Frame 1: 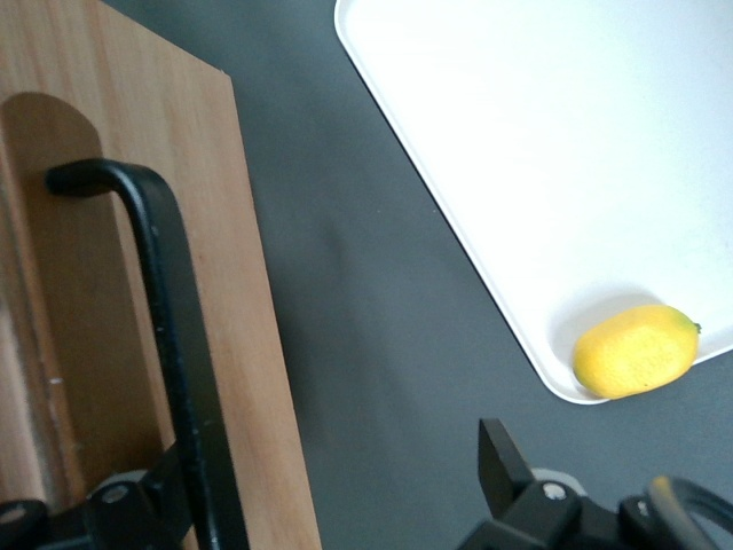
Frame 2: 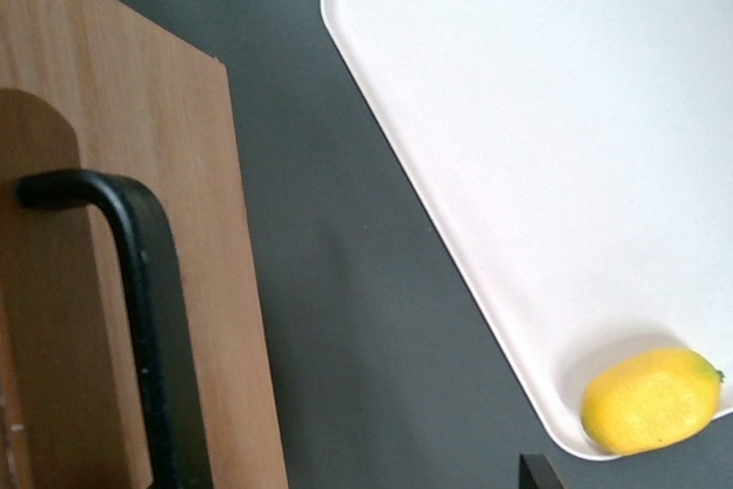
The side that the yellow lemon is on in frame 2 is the right.
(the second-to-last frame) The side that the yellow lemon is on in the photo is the right.
